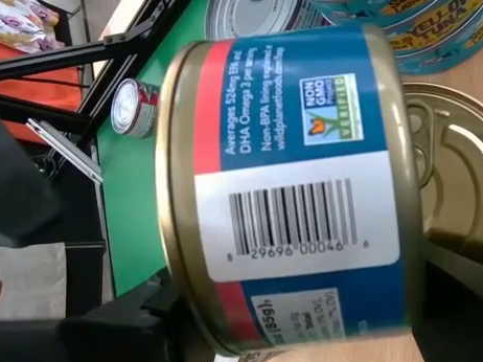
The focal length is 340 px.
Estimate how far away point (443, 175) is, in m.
0.12
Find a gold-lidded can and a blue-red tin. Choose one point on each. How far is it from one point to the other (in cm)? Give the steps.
Gold-lidded can: at (475, 182), depth: about 11.1 cm
Blue-red tin: at (286, 182), depth: about 6.3 cm
Difference across the image: about 6.2 cm
Depth difference = 11.1 - 6.3 = 4.8 cm
Distance = sqrt(difference across the image^2 + depth difference^2) = sqrt(6.2^2 + 4.8^2) = 7.8 cm
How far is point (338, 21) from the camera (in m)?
0.16
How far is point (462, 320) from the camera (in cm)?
7.3
